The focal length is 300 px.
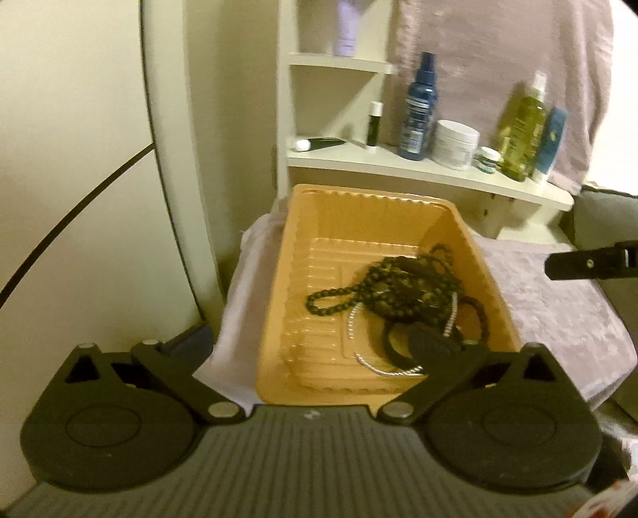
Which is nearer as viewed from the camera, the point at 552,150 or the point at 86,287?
the point at 86,287

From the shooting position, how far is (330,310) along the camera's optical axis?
0.960 feet

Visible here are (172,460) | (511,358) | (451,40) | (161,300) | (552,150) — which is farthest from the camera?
(161,300)

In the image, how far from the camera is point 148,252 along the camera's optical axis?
420 millimetres

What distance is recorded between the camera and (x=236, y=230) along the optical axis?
1.826 ft

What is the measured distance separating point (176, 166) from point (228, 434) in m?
0.449

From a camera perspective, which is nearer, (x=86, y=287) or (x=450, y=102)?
(x=86, y=287)

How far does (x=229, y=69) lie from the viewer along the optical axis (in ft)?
1.172

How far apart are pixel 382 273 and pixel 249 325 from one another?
0.145m

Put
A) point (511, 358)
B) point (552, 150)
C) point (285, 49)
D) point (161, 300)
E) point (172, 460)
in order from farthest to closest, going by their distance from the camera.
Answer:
point (161, 300) → point (552, 150) → point (285, 49) → point (511, 358) → point (172, 460)

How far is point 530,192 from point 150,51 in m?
0.578

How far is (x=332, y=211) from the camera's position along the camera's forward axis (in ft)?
1.180

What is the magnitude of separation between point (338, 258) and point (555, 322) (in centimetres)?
30.6

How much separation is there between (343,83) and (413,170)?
0.158 meters

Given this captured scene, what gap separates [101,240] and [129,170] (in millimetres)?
103

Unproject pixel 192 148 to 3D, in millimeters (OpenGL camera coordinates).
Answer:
(-179, 156, -400)

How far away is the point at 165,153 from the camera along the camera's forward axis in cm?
39.8

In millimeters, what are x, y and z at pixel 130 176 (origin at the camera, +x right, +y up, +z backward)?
(-249, 105, -343)

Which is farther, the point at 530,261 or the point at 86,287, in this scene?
the point at 530,261

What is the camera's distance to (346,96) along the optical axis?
0.375 m

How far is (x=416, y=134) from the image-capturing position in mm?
343

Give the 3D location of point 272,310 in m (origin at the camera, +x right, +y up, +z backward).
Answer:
(-0.031, -0.044, -0.222)

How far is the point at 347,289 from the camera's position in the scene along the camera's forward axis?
309 mm
